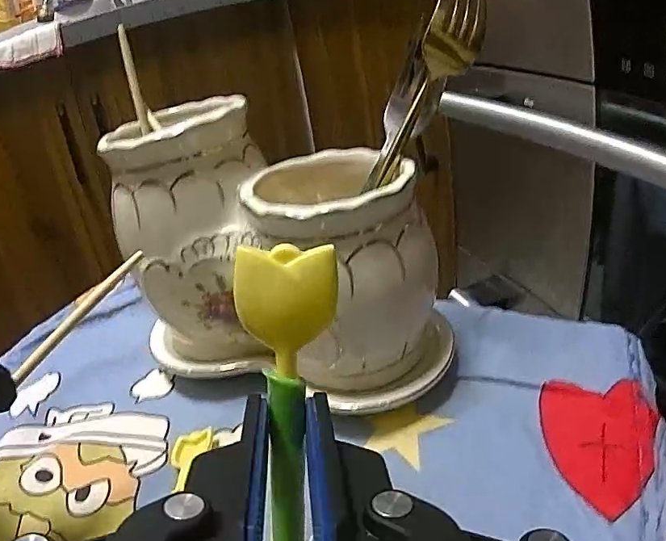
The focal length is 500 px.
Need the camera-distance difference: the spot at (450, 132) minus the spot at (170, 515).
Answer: It's 43.6 cm farther away.
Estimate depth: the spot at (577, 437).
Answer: The spot at (577, 437) sits about 21.3 cm away.
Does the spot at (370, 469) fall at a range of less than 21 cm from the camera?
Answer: Yes
